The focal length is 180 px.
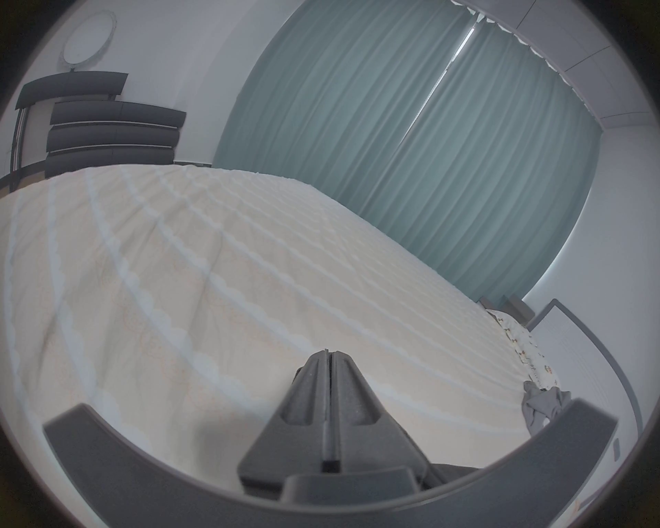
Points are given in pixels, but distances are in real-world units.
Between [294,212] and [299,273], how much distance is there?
10.60 inches

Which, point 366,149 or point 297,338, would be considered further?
point 366,149

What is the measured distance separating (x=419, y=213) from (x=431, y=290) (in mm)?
808

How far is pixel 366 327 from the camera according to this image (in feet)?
0.804

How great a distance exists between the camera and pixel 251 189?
46.2 centimetres

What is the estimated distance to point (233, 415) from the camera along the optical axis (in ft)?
0.293

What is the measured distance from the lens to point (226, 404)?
0.305 feet

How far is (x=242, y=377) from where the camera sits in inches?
4.53

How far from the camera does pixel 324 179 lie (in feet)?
4.355

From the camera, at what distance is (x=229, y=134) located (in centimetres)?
141.8

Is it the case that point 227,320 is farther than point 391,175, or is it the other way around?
point 391,175

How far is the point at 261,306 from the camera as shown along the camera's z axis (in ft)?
0.600

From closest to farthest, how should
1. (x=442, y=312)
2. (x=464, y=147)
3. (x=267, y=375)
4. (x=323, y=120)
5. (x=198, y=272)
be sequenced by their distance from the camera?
(x=267, y=375) < (x=198, y=272) < (x=442, y=312) < (x=464, y=147) < (x=323, y=120)

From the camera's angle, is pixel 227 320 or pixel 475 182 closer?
pixel 227 320

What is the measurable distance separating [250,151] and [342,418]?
6.280 feet

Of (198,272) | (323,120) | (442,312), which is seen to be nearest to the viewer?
(198,272)

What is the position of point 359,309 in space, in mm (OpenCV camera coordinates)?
(48, 72, 274)

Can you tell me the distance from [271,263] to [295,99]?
1.664 metres

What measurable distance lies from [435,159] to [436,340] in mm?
1263

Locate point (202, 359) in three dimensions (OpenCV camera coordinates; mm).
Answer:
(-97, 73, 109)

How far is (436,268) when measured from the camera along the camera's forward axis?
1.273 meters

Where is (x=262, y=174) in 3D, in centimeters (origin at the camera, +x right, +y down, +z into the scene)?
(-27.6, -36.5, 66.2)

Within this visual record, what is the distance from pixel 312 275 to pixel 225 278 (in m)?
0.132
